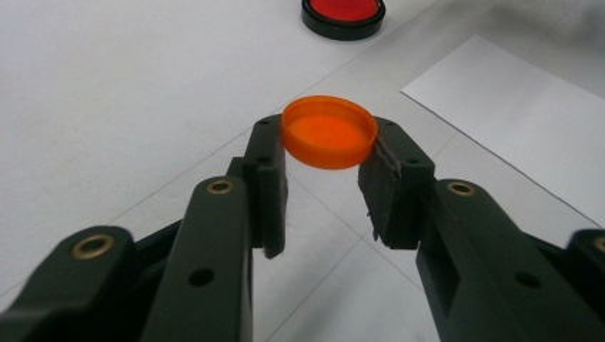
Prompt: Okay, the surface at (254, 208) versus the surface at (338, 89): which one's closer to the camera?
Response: the surface at (254, 208)

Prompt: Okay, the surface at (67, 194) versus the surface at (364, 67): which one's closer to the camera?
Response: the surface at (67, 194)

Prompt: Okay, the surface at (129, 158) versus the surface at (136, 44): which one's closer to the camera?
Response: the surface at (129, 158)

